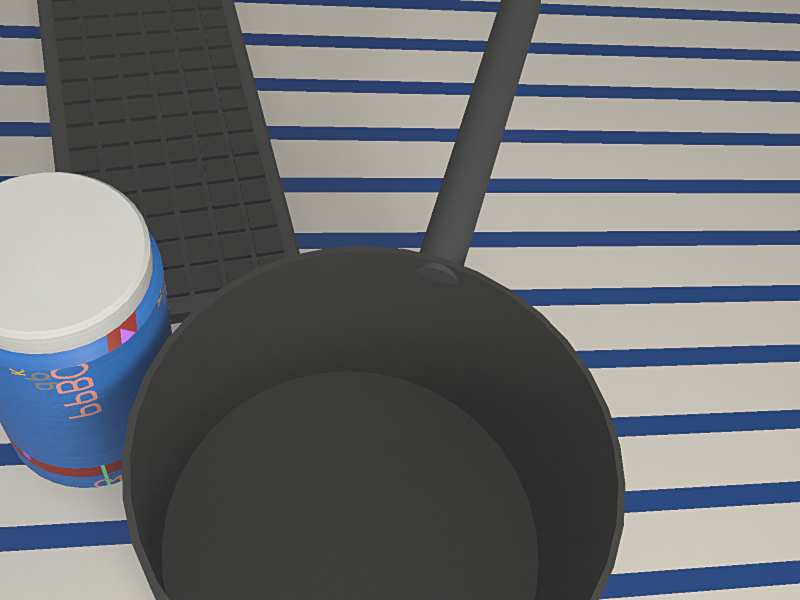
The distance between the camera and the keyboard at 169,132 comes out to 563 millimetres.
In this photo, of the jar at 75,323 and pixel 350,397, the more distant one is pixel 350,397.
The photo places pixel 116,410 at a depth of 393 millimetres.
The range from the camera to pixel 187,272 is 514 millimetres.
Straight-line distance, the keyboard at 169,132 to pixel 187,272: 103 millimetres.
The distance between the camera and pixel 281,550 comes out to 448 millimetres.
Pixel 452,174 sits 438 millimetres from the camera.
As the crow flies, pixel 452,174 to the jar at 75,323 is 190 millimetres.
